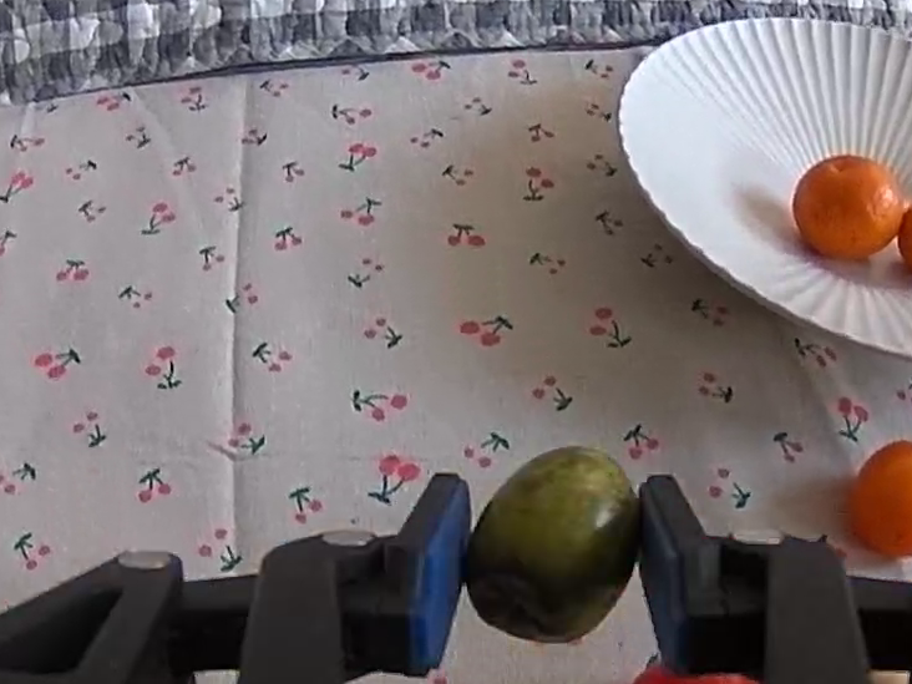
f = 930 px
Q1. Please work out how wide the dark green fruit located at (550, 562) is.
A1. ~0.025 metres

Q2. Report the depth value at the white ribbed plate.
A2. ~0.392 metres

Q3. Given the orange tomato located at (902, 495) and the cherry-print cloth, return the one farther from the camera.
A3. the cherry-print cloth

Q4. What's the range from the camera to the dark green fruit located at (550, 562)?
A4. ~0.135 metres

